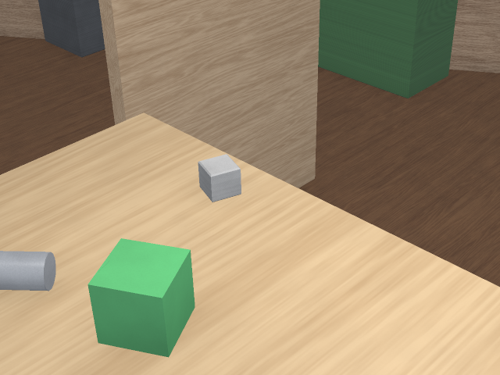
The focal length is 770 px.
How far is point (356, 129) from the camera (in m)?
2.340
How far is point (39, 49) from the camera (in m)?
2.928
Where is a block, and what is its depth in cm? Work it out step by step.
Location: (143, 297)
Edges: (132, 349), (150, 243)
Span in the image = √((150 − 132)² + (349 − 243)²) = 108 px
Physical span ≈ 6.8 cm
Distance = focal length × physical span / span in the image = 770 × 6.8 / 108 = 48.5 cm
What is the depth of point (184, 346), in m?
0.489
